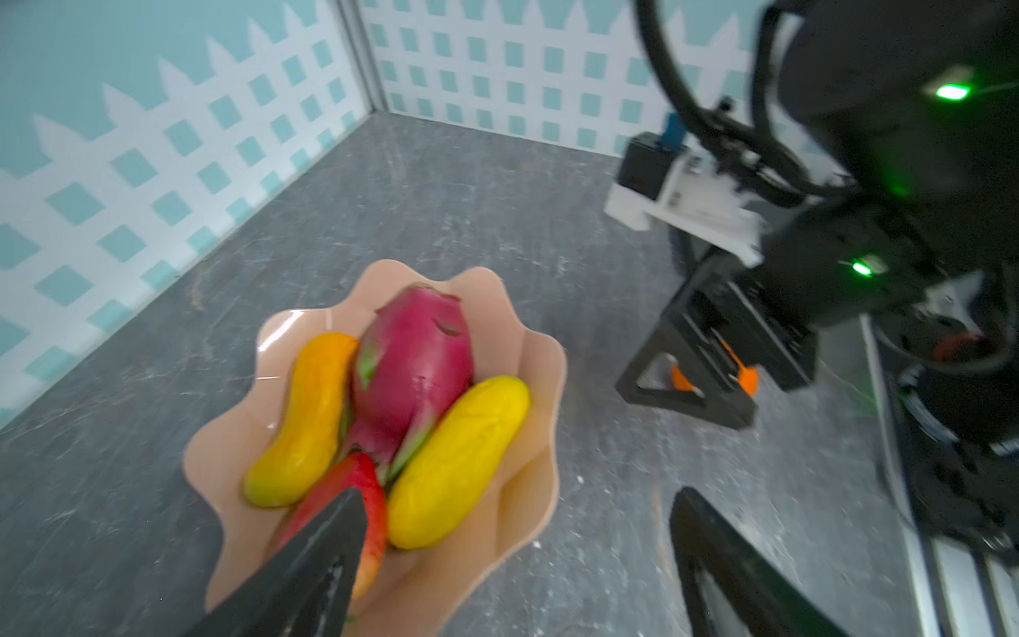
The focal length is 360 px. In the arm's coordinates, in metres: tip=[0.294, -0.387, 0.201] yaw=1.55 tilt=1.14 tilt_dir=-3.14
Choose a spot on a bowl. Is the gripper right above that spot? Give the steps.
Bowl: at (529, 484)
Spot straight below the gripper: (525, 573)
Gap right in the image ~ 0.005 m
Gap up in the image ~ 0.040 m
Image right, in the arm's axes = (cos(yaw), sin(yaw)) = (cos(1.55), sin(1.55)) = (0.021, 1.000)
Image up, in the arm's axes = (-sin(yaw), cos(yaw)) = (-1.000, 0.021)
Move = gap right * image right + gap up * image up = 0.005 * (0.021, 1.000) + 0.040 * (-1.000, 0.021) = (-0.040, 0.006) m
Target = tip + move = (0.294, -0.387) + (-0.040, 0.006) = (0.254, -0.381) m
Length of the move = sqrt((-0.040)**2 + 0.006**2) = 0.040 m
Lined up (within 0.02 m)? 0.040 >= 0.02, so no
